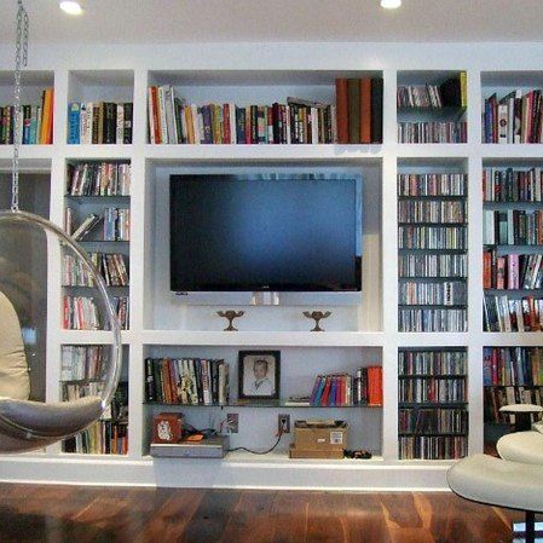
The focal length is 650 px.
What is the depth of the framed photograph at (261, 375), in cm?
407.4
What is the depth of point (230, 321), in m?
4.047
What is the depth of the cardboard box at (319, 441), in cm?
389.1
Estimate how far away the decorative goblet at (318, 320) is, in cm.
400.8
